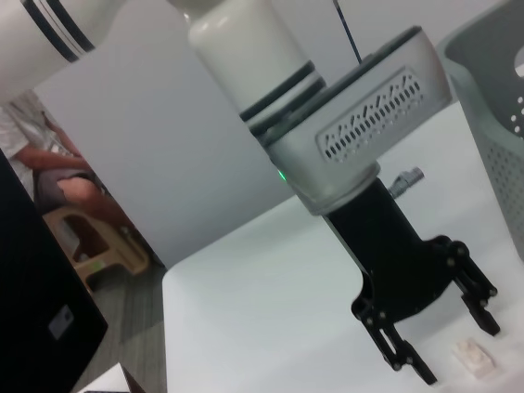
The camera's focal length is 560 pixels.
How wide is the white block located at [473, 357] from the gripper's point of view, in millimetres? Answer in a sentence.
The estimated width of the white block located at [473, 357] is 20 mm.

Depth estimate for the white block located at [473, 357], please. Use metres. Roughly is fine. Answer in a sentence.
Measured from the camera, the white block located at [473, 357] is 0.41 m away.

